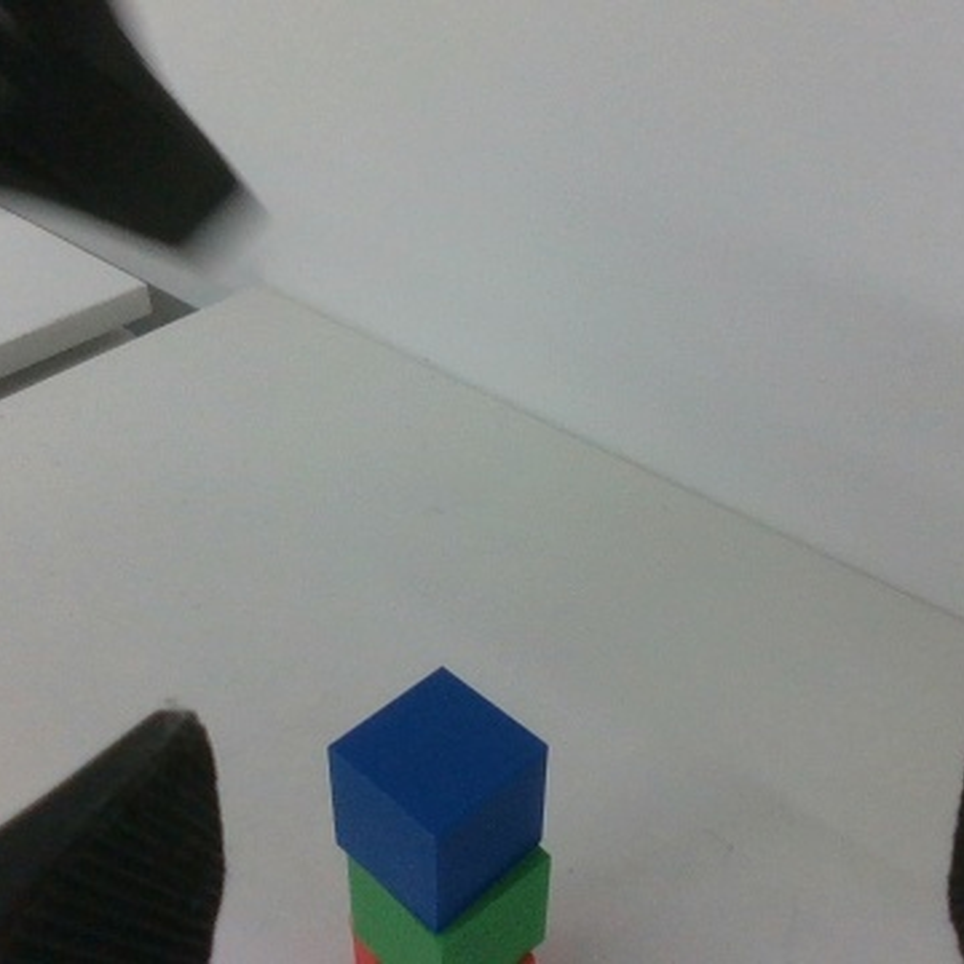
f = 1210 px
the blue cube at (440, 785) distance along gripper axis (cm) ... 21.0
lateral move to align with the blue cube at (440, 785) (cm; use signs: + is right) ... -3.3
